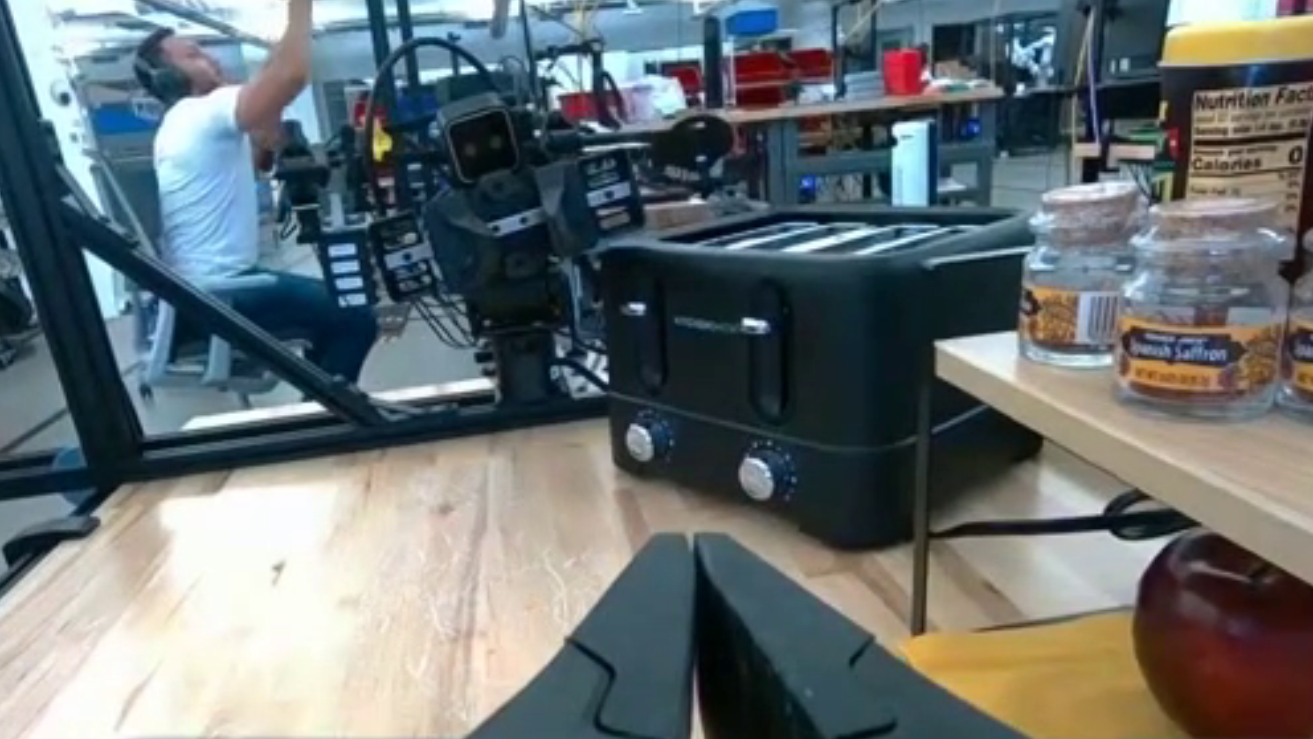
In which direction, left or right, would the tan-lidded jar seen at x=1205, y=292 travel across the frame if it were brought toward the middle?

left

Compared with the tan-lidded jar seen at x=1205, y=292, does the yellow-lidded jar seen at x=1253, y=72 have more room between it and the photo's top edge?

no

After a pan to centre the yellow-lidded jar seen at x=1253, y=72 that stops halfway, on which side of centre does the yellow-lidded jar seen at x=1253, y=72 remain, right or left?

right

